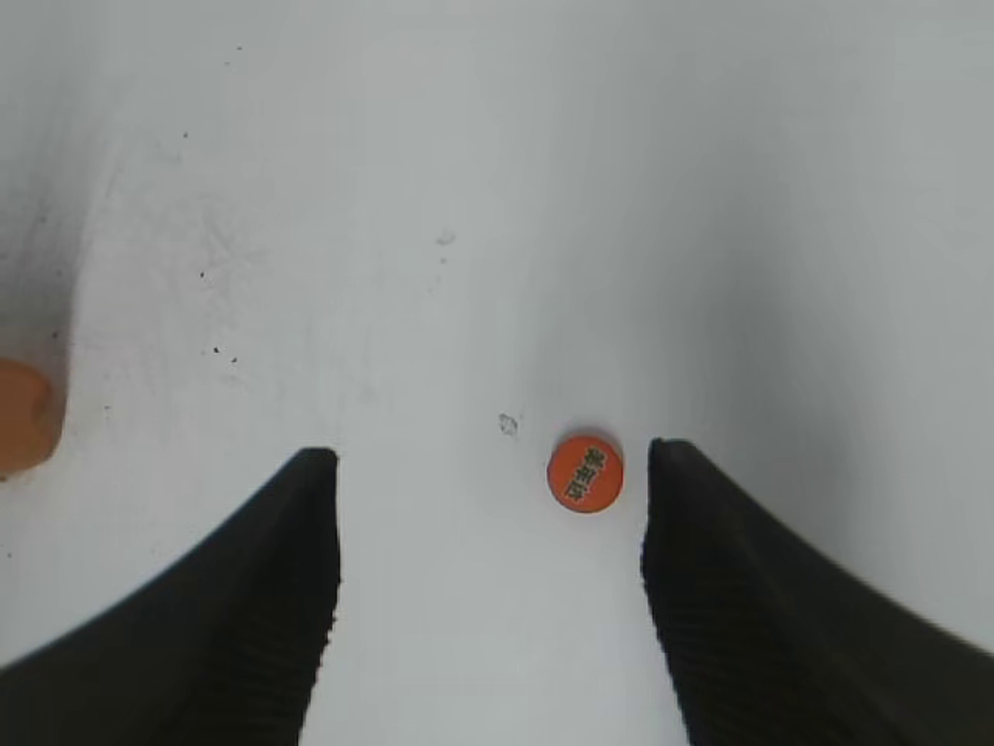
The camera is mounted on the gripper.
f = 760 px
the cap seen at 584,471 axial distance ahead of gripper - 14 cm
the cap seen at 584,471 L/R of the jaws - right
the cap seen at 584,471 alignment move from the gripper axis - 4 cm right, 9 cm down
